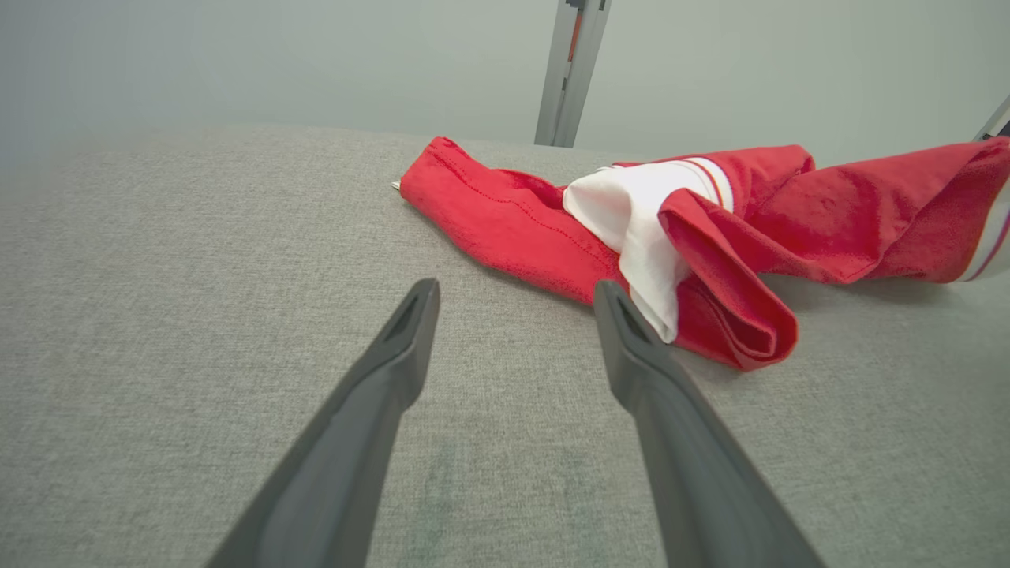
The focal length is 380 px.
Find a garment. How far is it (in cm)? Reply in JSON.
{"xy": [678, 226], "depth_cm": 17.0}
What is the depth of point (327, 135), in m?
0.345
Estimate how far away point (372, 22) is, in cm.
54.1
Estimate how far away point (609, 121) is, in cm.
68.5
